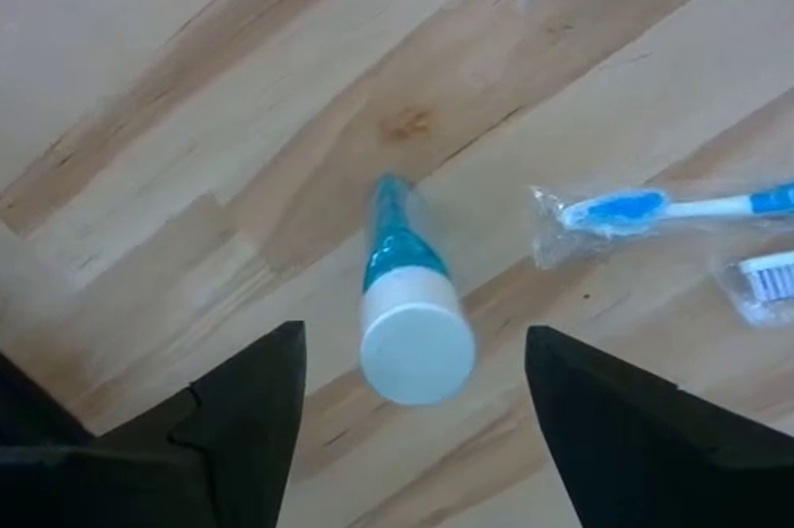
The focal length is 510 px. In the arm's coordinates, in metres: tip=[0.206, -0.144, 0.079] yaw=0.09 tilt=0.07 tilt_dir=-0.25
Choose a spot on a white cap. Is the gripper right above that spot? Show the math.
White cap: at (417, 346)
Spot straight below the gripper: (417, 344)
Error right in the picture ≈ -0.002 m
Error up in the picture ≈ 0.006 m
Picture right, in the arm's axes = (cos(yaw), sin(yaw)) = (cos(0.09), sin(0.09)) = (0.996, 0.090)
Picture up, in the arm's axes = (-sin(yaw), cos(yaw)) = (-0.090, 0.996)
Move = error right × picture right + error up × picture up = -0.002 × (0.996, 0.090) + 0.006 × (-0.090, 0.996) = (-0.003, 0.006) m
Goal = tip + move = (0.206, -0.144) + (-0.003, 0.006) = (0.203, -0.138) m
Distance to move = √((-0.003)² + 0.006²) = 0.007 m
Lined up (within 0.02 m)? 0.007 < 0.02, so yes
